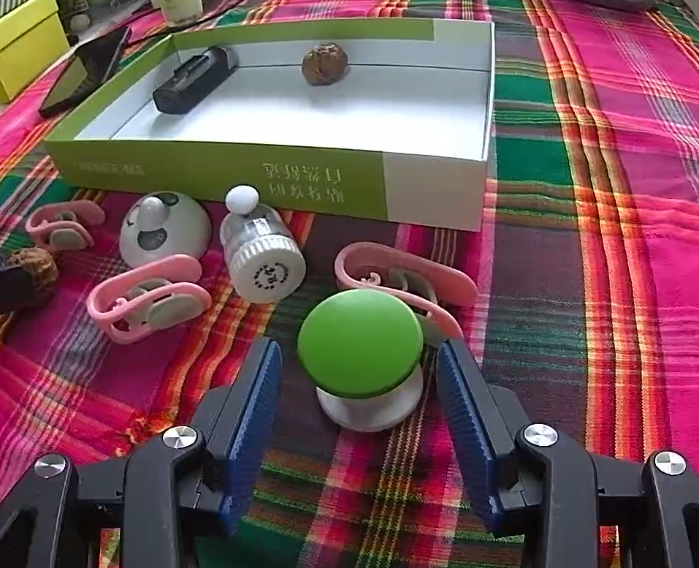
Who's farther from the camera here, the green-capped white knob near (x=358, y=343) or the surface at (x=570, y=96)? The surface at (x=570, y=96).
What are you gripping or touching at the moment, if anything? Nothing that I can see.
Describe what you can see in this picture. My gripper's two fingers reach towards a green-topped white object on a colourful plaid cloth, with pink and grey clips, other small white items and a shallow green and white box holding a walnut and a black object beyond it.
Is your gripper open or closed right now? My gripper is open.
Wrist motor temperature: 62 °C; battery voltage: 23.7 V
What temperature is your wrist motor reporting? My wrist motor is reporting 62 °C.
